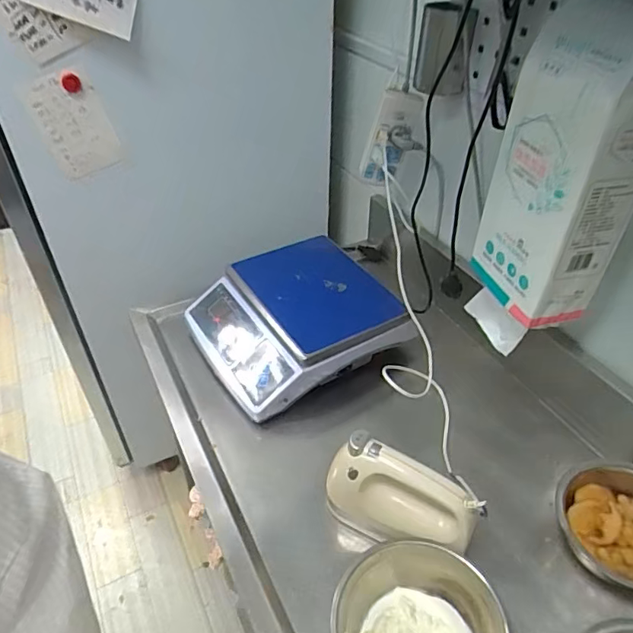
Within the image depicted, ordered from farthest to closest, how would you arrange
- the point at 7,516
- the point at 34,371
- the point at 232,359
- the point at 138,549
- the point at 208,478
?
the point at 34,371
the point at 138,549
the point at 232,359
the point at 208,478
the point at 7,516

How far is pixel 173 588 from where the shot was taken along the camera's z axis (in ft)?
4.39

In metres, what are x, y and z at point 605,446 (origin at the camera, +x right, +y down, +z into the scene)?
(0.433, 0.195, 0.767)

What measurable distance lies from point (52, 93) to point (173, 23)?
0.26 meters

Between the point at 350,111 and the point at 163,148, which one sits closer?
the point at 350,111

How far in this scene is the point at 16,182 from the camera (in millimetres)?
928

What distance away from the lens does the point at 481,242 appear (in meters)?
0.75

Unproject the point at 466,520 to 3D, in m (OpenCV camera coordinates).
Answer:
(0.178, 0.243, 0.609)

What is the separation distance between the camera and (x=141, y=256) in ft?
5.00

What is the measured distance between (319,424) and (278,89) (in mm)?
669

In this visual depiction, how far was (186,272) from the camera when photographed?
5.106 feet

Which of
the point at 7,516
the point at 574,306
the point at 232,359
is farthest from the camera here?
the point at 232,359

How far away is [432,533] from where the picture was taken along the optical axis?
0.65 m

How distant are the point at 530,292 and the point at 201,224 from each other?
1000 millimetres

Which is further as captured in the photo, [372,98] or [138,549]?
[138,549]

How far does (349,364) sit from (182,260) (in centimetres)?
85.9

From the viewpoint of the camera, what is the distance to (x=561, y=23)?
1.840 feet

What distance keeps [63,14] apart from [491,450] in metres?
0.97

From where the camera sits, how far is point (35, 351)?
76.65 inches

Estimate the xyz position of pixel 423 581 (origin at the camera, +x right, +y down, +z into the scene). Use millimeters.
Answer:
(130, 323, 625)

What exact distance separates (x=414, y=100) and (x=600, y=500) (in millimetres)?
666

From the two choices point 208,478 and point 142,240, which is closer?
point 208,478

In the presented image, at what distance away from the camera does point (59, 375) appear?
1877 millimetres
